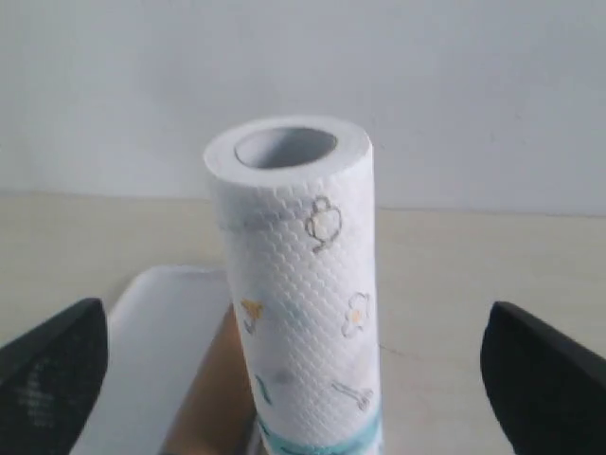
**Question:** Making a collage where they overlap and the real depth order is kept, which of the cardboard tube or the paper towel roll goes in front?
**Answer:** the paper towel roll

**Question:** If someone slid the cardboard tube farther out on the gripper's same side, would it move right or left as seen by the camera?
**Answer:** left

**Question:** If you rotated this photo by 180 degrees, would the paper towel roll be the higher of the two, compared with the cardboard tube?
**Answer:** no

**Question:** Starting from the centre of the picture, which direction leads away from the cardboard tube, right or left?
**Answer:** right

